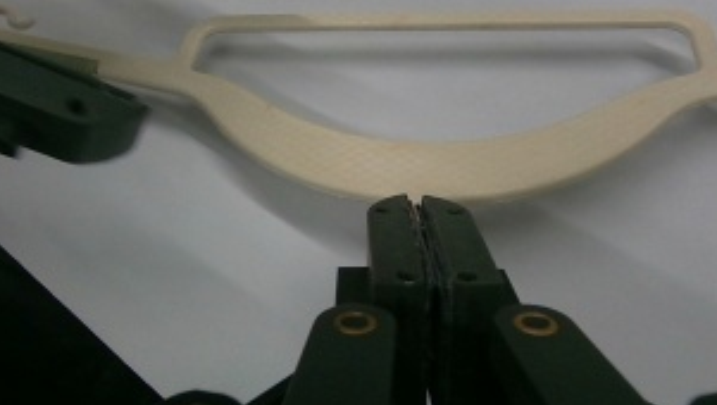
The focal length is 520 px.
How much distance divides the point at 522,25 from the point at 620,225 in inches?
2.77

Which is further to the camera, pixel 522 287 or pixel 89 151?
pixel 522 287

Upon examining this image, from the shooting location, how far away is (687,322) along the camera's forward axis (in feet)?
0.395

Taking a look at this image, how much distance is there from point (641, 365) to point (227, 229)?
0.113 m

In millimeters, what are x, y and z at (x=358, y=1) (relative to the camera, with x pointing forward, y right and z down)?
(178, 0, -69)

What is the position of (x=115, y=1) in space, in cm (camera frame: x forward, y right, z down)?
(19.6, -9.1, -7.6)

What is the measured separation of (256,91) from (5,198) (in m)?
0.087

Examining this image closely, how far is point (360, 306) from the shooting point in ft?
0.239

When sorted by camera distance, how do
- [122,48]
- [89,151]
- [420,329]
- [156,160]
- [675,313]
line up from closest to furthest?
[420,329], [89,151], [675,313], [156,160], [122,48]

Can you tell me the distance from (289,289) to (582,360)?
0.302ft

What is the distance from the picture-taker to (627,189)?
13.6cm

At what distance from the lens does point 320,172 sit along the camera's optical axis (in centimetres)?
12.1

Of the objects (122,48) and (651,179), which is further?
(122,48)

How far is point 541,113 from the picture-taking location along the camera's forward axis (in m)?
0.149

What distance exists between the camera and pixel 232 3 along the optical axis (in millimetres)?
187

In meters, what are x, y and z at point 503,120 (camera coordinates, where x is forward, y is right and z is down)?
(0.150, 0.042, -0.024)

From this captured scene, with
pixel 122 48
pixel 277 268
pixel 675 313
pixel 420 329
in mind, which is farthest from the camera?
pixel 122 48

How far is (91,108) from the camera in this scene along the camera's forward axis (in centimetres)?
9.4

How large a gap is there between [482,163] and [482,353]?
2.02 inches

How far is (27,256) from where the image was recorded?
0.519ft

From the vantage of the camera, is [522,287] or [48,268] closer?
[522,287]

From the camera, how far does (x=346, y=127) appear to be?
0.158 m

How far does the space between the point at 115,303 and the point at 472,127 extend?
0.114 m
